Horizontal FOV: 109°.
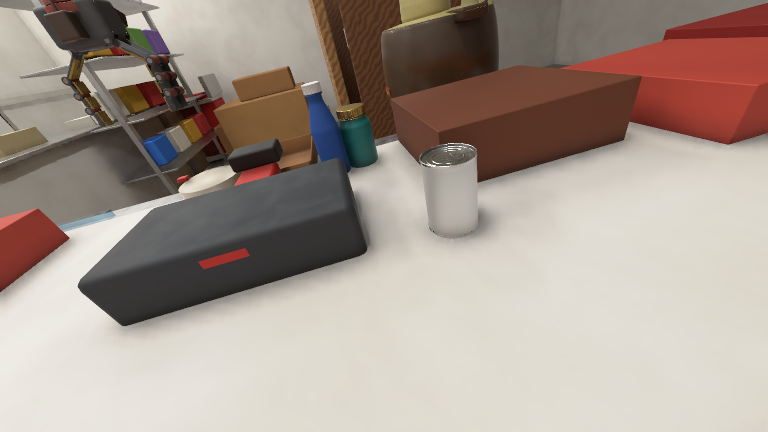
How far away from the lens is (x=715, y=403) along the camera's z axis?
171 millimetres

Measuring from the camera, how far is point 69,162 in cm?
229.2

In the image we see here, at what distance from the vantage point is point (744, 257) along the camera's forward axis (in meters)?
0.246

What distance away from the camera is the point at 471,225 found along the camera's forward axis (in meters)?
0.342

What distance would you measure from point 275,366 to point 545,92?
519 millimetres

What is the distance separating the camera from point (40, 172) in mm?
2058

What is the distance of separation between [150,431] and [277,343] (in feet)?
0.364

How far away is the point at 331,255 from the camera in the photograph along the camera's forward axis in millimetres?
345

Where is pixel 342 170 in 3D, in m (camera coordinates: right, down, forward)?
(-0.062, -0.068, 0.413)

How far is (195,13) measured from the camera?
3.897 m

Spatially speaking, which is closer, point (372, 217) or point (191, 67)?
point (372, 217)

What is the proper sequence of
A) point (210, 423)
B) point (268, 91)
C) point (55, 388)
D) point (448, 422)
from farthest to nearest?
point (268, 91) > point (55, 388) > point (210, 423) > point (448, 422)

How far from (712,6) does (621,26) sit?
1.054 meters

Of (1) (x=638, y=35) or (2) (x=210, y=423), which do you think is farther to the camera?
(1) (x=638, y=35)

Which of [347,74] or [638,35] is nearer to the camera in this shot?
[347,74]

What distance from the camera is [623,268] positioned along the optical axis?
26.2 cm

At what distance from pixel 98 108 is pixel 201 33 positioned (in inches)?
188.33

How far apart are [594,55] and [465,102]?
5.723m

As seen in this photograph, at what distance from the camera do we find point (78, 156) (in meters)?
2.384

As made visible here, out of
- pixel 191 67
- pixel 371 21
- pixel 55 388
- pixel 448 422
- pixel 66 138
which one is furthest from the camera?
pixel 191 67

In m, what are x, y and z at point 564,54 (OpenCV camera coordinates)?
(3.301, -2.953, 5.029)

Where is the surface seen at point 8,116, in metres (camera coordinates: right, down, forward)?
(-4.266, -1.130, 3.124)

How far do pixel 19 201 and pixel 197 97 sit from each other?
228.6 centimetres
